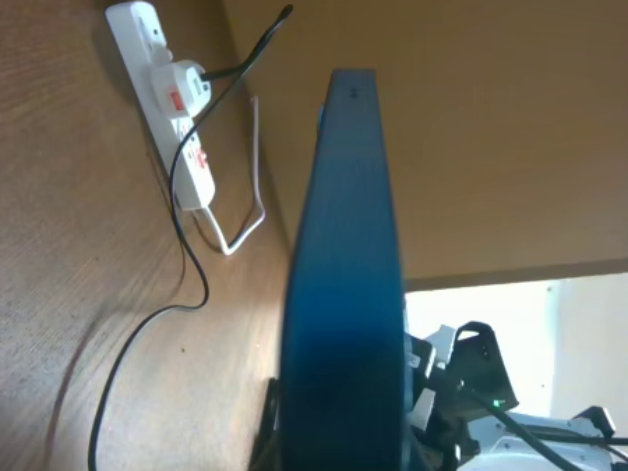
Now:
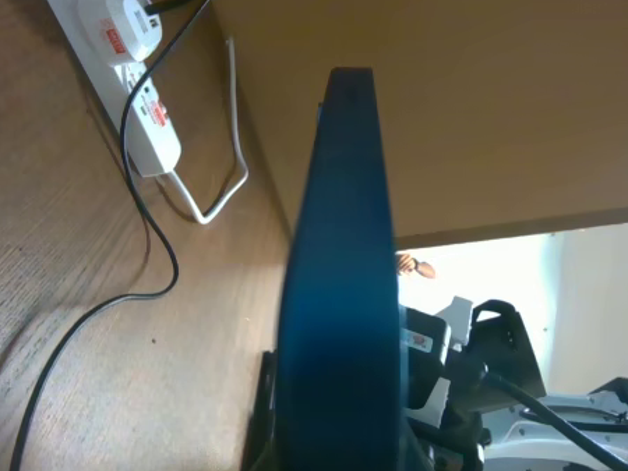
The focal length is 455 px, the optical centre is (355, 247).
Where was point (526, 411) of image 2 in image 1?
[505, 423]
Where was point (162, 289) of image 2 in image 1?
[198, 304]
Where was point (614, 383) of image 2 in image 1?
[590, 411]
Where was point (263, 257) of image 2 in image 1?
[273, 290]
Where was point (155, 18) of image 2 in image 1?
[207, 84]
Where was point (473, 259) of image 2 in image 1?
[471, 311]
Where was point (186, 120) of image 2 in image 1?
[217, 165]
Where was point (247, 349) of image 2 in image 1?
[256, 372]
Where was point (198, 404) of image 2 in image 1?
[214, 414]
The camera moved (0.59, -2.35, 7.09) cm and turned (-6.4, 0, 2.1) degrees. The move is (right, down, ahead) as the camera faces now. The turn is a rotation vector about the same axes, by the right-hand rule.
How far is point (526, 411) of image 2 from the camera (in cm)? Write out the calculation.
Same point in image 1: (505, 423)
Lens distortion: small
Without the rotation = (505, 423) rotated by (6.4, 0, -2.1) degrees = (505, 361)
Disparity in y = 361 - 411 = -50 px
Pixels from centre = 361 - 247 = 114 px
Depth = (focal length · move down - pixels from centre · move ahead) / disparity = (455 · (-2.35) - 114 · 7.09) / (-50) = (-1069.25 - 808.26) / (-50) = -1877.51 / (-50) = 37.6 cm
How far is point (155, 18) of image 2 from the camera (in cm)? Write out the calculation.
Same point in image 1: (207, 84)
Lens distortion: small
Without the rotation = (207, 84) rotated by (6.4, 0, -2.1) degrees = (193, 30)
Disparity in x = 193 - 155 = 38 px
Pixels from centre = 193 - 355 = -162 px
Depth = (focal length · move right - pixels from centre · move ahead) / disparity = (455 · 0.59 - (-162) · 7.09) / 38 = (268.45 - (-1148.58)) / 38 = 1417.03 / 38 = 37.3 cm
